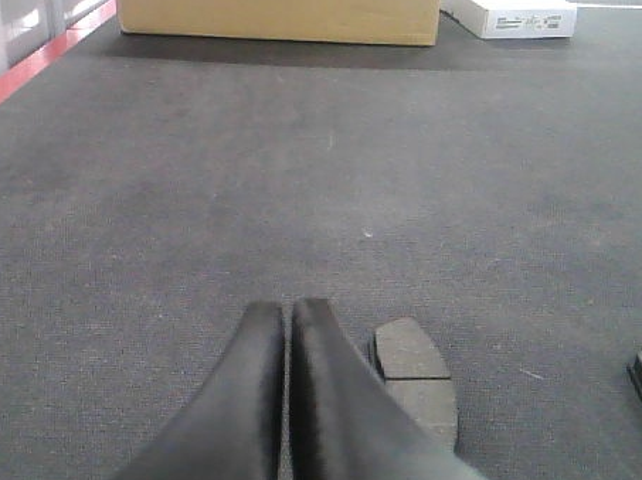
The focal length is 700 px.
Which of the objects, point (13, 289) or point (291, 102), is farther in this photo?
point (291, 102)

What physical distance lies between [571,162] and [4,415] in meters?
0.488

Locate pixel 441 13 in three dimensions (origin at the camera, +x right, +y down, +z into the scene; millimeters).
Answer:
(203, -382, 1159)

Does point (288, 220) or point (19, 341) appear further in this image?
point (288, 220)

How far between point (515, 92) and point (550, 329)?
1.476 ft

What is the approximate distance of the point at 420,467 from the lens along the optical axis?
0.077m

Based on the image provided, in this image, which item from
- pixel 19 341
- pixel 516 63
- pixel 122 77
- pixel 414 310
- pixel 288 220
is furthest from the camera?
pixel 516 63

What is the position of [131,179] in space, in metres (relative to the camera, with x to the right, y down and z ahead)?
(-0.154, -0.049, 0.559)

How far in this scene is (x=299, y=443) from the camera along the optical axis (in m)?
0.095

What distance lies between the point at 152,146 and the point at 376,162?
7.91 inches

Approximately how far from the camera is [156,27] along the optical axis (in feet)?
3.159

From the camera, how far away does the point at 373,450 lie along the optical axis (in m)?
0.080

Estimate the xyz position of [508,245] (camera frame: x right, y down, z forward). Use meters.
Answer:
(0.127, 0.003, 0.487)

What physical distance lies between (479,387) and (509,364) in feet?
0.084

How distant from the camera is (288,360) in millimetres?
110

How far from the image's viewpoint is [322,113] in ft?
2.330

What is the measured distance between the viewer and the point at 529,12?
1.004 metres

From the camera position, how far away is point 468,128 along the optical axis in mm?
688

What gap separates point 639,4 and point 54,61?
1013 millimetres

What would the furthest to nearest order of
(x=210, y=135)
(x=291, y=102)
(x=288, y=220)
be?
(x=291, y=102)
(x=210, y=135)
(x=288, y=220)

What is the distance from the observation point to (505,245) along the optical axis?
1.597 ft

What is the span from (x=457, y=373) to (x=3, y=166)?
41.3cm

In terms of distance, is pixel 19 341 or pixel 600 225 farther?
pixel 600 225
